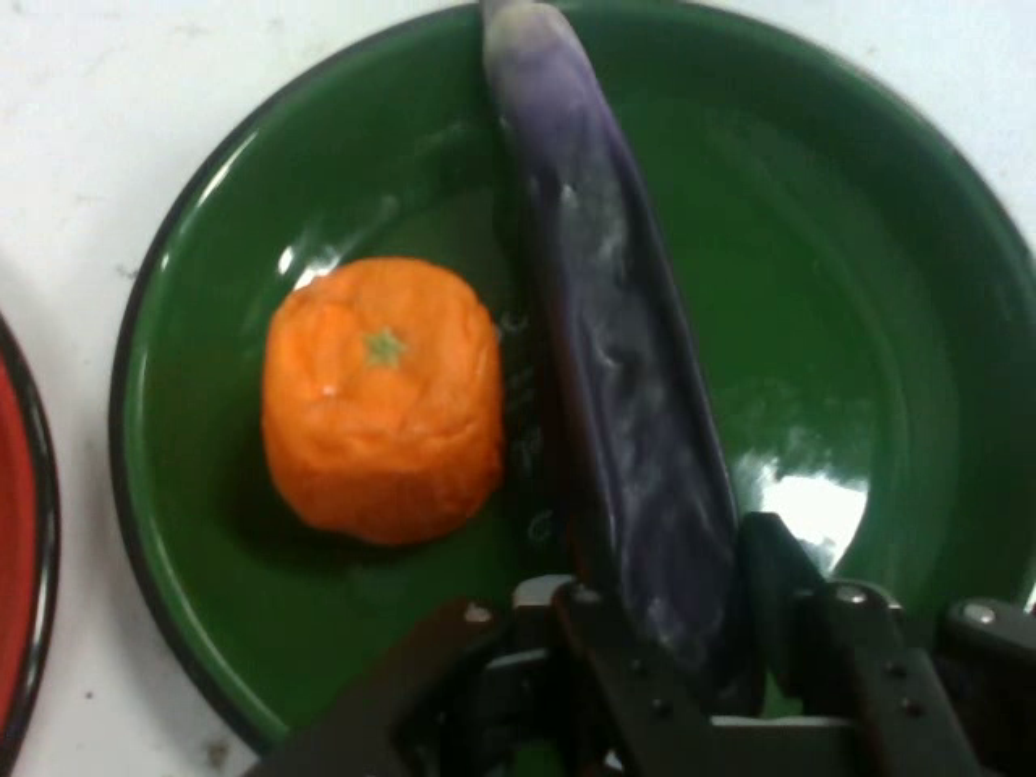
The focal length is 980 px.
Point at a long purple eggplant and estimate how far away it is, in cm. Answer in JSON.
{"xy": [624, 390], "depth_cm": 18.1}
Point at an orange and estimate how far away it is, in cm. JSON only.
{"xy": [384, 400], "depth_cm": 19.8}
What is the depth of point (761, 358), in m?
0.255
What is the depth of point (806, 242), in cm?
26.6
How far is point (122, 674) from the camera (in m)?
0.227
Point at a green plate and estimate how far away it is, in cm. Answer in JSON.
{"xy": [874, 292], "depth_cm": 25.9}
